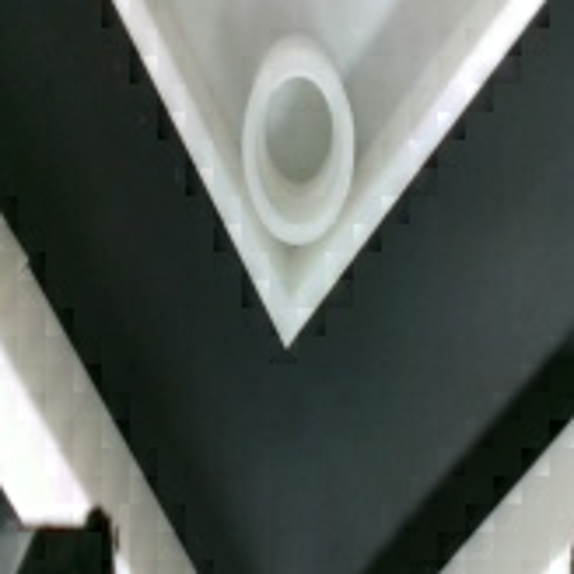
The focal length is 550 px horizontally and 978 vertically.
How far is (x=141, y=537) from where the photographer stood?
19.0 cm

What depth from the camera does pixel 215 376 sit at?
8.08 inches

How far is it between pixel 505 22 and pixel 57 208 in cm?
14.8

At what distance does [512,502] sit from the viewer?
0.686 feet

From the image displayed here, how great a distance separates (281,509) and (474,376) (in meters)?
0.079

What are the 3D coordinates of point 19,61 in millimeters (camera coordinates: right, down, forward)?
(-89, -42, 186)

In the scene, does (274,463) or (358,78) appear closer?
(358,78)

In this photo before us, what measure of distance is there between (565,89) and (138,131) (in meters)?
0.146

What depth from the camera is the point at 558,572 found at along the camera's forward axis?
0.189m

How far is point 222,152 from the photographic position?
163 millimetres

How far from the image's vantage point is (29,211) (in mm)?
194

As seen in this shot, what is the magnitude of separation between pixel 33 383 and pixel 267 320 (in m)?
0.078

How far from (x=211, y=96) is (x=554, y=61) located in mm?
116

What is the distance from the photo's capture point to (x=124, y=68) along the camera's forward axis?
0.186 m

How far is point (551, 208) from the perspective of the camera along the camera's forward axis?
194 millimetres

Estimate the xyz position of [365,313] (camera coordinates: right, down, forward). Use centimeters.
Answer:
(2.9, 0.5, 20.1)

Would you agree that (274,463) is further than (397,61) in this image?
Yes

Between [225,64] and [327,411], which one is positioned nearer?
[225,64]

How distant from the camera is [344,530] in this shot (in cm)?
21.7

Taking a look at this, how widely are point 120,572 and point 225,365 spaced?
52mm

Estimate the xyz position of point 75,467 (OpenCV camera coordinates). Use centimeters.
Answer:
(-6.9, 3.3, 18.2)
